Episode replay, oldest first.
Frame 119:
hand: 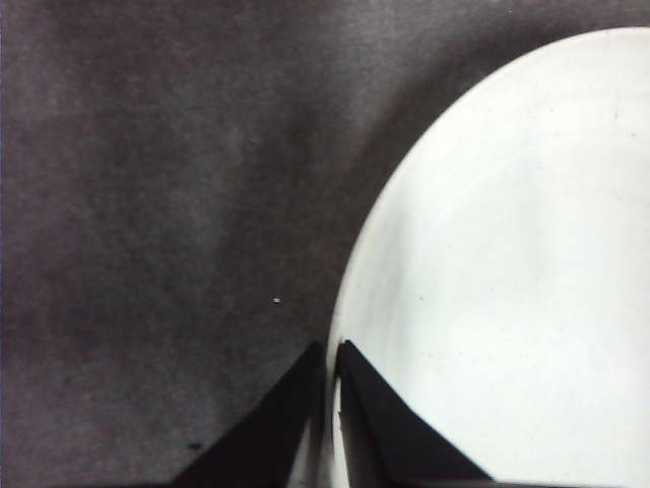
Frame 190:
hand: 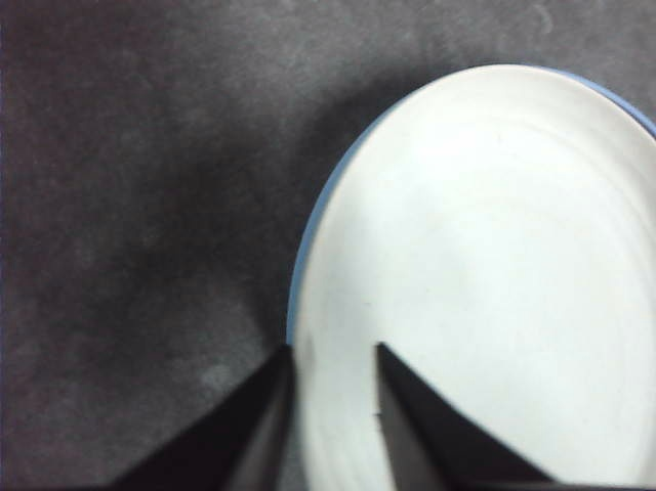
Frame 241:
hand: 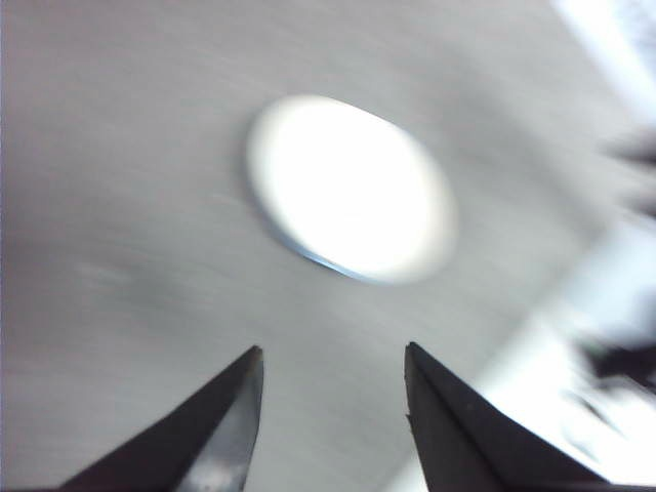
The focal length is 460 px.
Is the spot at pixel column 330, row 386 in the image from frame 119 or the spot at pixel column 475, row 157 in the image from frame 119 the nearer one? spot at pixel column 330, row 386 in the image from frame 119
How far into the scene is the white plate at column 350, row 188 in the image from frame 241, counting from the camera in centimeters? 49.7
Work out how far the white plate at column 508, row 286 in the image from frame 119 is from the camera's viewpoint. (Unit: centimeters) 14.8
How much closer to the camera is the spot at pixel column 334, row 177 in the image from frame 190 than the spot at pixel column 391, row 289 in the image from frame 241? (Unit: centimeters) 32.1
